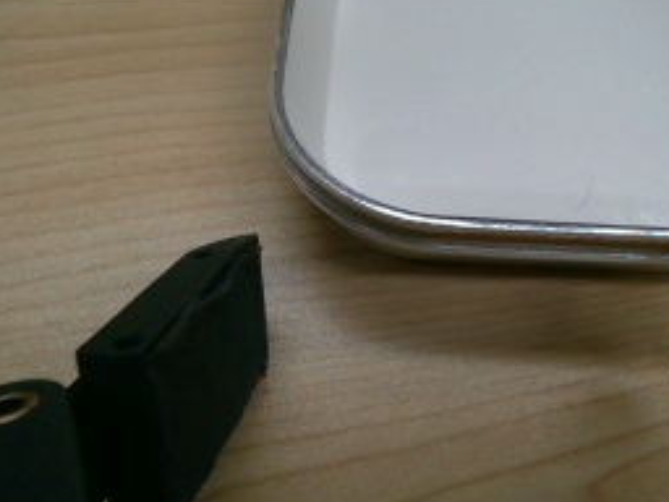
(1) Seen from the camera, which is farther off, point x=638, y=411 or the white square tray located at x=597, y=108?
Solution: white square tray located at x=597, y=108
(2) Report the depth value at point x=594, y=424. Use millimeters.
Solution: 99
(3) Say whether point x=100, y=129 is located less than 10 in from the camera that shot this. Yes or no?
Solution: Yes.
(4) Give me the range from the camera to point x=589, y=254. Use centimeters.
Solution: 9.5
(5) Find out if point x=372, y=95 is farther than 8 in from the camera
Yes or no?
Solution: No.
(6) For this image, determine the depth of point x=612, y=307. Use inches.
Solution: 4.3
